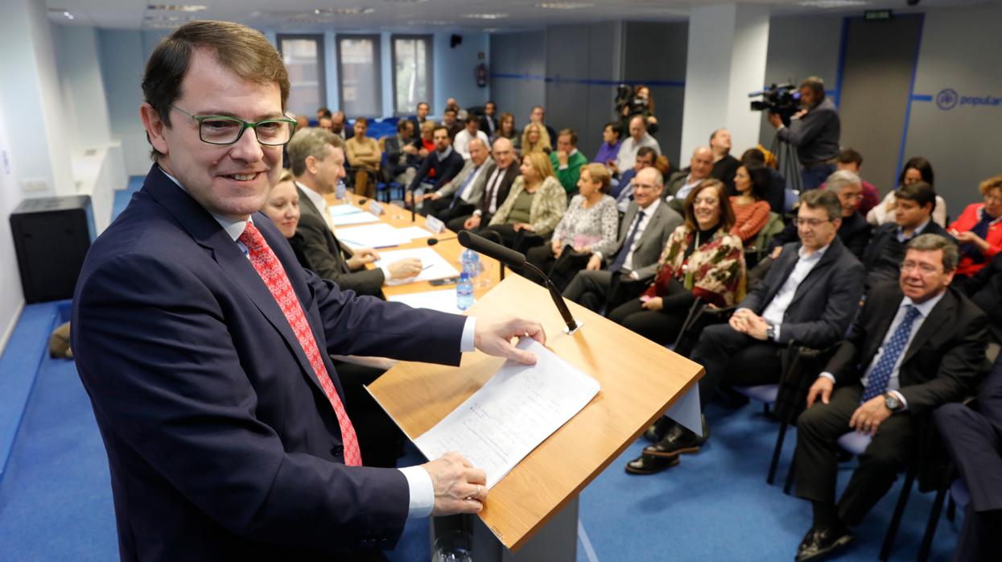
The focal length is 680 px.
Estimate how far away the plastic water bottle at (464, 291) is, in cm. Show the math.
Opposite edges: (463, 271), (465, 310)
Real span parallel to the image plane ~ 18.0 cm
Apparent span = sqrt((465 - 463)**2 + (310 - 271)**2) = 39 px
Distance from the camera = focal length * real span / apparent span = 680 * 18.0 / 39 = 313.8 cm
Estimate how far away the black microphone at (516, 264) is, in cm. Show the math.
Opposite edges: (462, 230), (579, 326)
Real span parallel to the image plane ~ 36.0 cm
Apparent span = sqrt((579 - 462)**2 + (326 - 230)**2) = 151 px
Distance from the camera = focal length * real span / apparent span = 680 * 36.0 / 151 = 162.1 cm
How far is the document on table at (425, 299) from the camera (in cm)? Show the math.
Opposite edges: (387, 299), (462, 310)
Real span parallel to the image plane ~ 35.0 cm
Apparent span = sqrt((462 - 387)**2 + (310 - 299)**2) = 76 px
Distance from the camera = focal length * real span / apparent span = 680 * 35.0 / 76 = 313.2 cm
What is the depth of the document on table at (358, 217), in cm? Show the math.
Opposite edges: (333, 223), (378, 218)
Real span parallel to the image plane ~ 34.6 cm
Apparent span = sqrt((378 - 333)**2 + (223 - 218)**2) = 45 px
Distance from the camera = focal length * real span / apparent span = 680 * 34.6 / 45 = 522.8 cm
